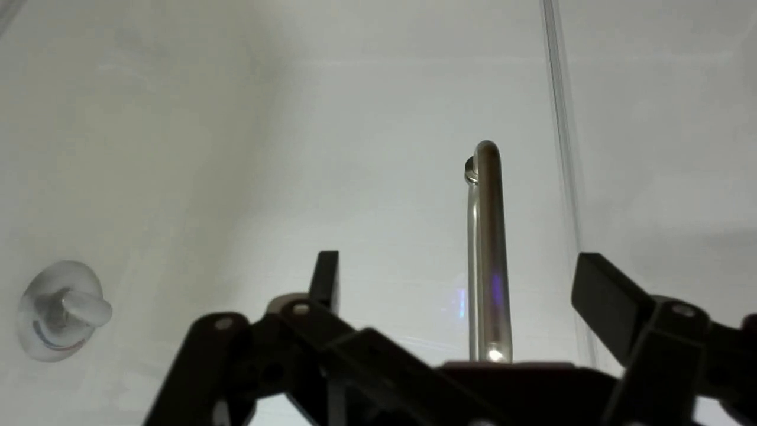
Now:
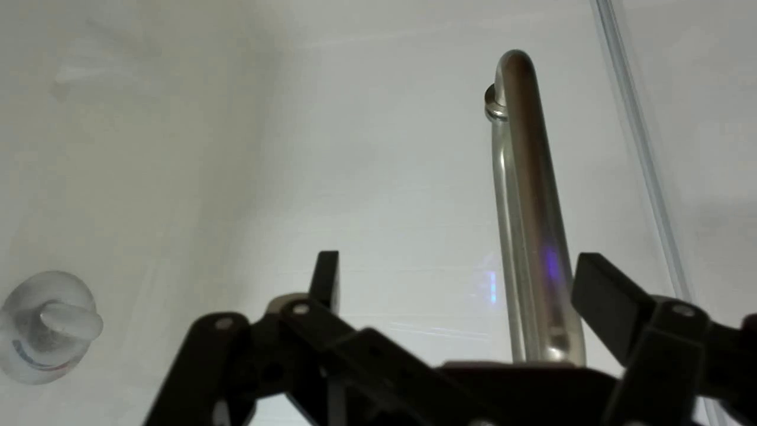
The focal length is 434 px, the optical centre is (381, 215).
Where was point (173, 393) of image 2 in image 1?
on the gripper
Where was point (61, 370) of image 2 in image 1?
[69, 350]
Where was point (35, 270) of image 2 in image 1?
[55, 259]
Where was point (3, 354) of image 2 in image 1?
[23, 333]
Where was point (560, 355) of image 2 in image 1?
[498, 354]
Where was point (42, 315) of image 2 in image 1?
[63, 300]
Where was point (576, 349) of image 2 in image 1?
[508, 351]
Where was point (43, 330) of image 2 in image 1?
[58, 314]
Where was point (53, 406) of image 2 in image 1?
[60, 383]
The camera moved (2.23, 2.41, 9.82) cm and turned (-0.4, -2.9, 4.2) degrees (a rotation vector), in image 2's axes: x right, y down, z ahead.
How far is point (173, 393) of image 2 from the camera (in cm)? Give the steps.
Same point in image 1: it moves with the camera, so can't triangulate
Depth by eye ≈ 8.5 cm
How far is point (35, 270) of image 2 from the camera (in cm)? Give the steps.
Same point in image 1: (55, 259)
Lens distortion: small
Corrected for the turn = (55, 259) rotated by (0.4, 2.9, -4.2) degrees = (92, 277)
Disparity in x = 92 - 35 = 57 px
Pixels from centre = 92 - 381 = -289 px
Depth = (focal length × move right - pixels from centre × move ahead) / disparity = (434 × 2.23 - (-289) × 9.82) / 57 = (967.82 - (-2837.98)) / 57 = 3805.8 / 57 = 66.8 cm
